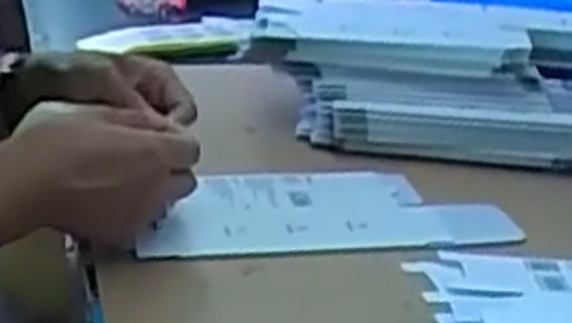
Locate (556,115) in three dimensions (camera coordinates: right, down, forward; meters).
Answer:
(0.215, -0.037, 0.884)

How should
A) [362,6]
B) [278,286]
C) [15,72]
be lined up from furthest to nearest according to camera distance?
[362,6] > [15,72] > [278,286]

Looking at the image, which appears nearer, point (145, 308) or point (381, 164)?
point (145, 308)

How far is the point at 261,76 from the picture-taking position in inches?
38.12

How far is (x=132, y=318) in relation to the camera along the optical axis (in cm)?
71.3

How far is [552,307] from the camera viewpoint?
0.561 metres

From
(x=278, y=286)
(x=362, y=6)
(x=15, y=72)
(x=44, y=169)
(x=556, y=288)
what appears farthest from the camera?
(x=362, y=6)

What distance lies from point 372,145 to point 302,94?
7.5 centimetres

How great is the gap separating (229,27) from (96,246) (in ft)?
1.431

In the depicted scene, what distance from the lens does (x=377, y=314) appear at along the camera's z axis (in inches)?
28.71

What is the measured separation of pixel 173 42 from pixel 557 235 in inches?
18.65

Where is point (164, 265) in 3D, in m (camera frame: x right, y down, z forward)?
(-0.078, 0.066, 0.713)

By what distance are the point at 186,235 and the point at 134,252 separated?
3.7 centimetres

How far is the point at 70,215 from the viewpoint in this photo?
2.243ft

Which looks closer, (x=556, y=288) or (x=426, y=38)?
(x=556, y=288)

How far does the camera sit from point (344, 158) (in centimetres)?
88.0

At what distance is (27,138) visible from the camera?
0.671 metres

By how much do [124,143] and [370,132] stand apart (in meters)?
0.271

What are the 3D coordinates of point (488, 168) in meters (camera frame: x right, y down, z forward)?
(0.164, 0.005, 0.898)

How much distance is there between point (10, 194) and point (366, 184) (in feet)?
0.934

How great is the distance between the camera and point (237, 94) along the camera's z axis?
3.230ft

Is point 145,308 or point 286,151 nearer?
point 145,308

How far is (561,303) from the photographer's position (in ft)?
1.858
